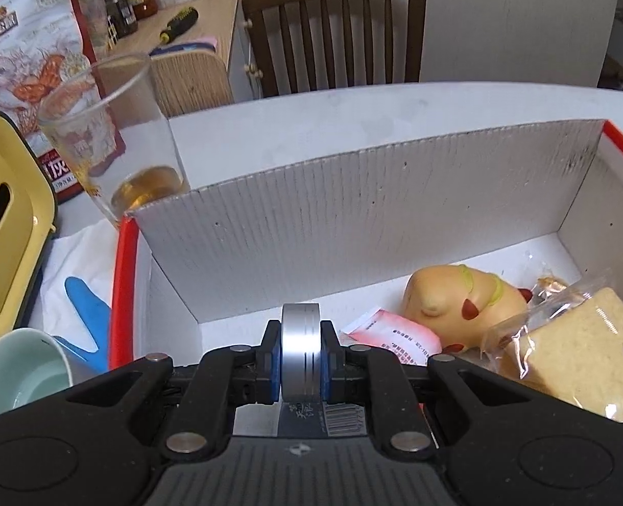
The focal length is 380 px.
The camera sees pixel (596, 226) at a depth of 21cm.
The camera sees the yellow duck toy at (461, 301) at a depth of 18cm.
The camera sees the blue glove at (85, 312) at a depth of 24cm.
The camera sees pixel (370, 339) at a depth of 19cm.
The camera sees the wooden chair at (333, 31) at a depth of 88cm.
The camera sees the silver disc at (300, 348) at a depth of 12cm.
